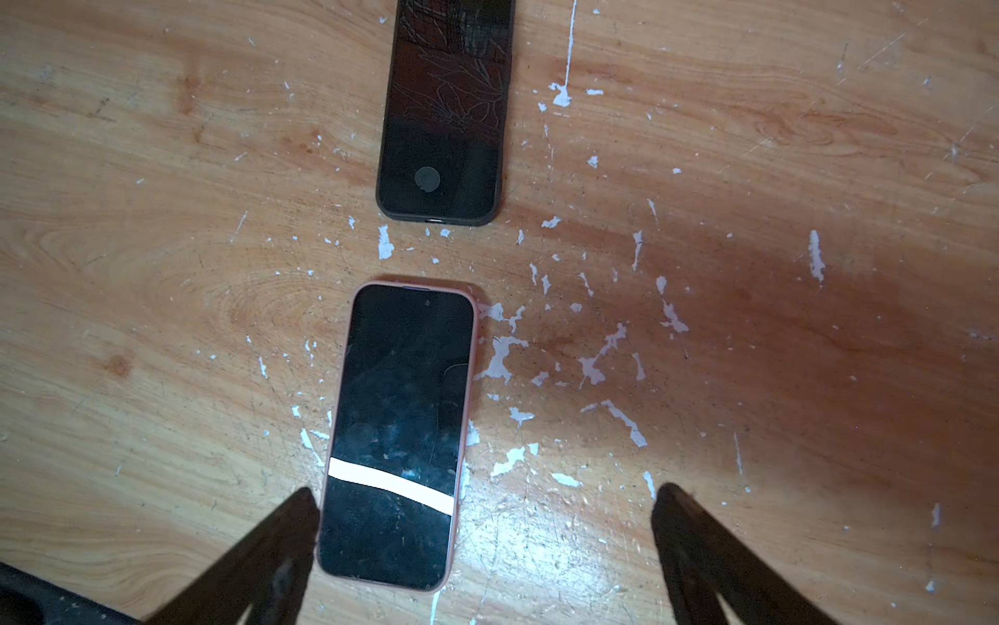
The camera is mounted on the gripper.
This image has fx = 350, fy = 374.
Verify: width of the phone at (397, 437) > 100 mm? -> No.
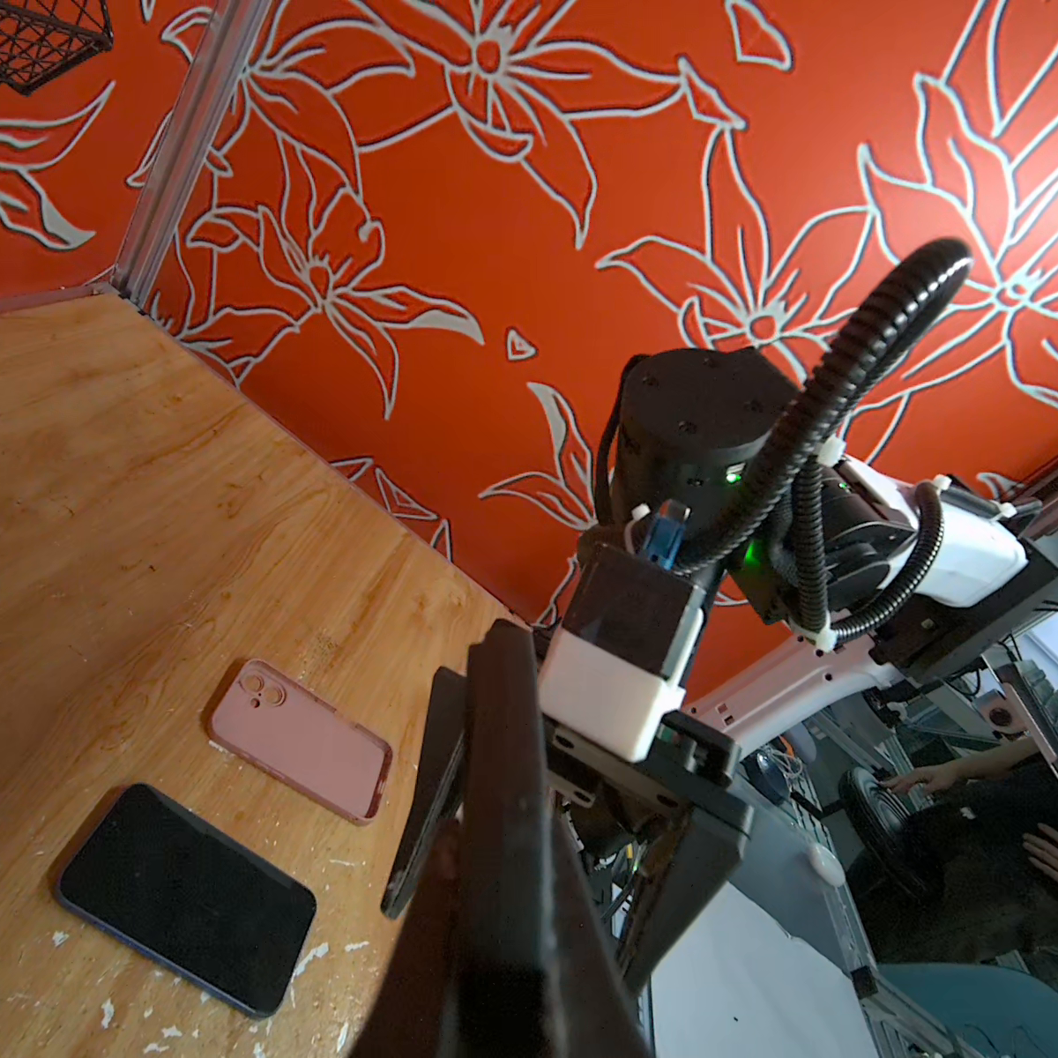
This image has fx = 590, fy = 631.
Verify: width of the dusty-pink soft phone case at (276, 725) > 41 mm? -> Yes.
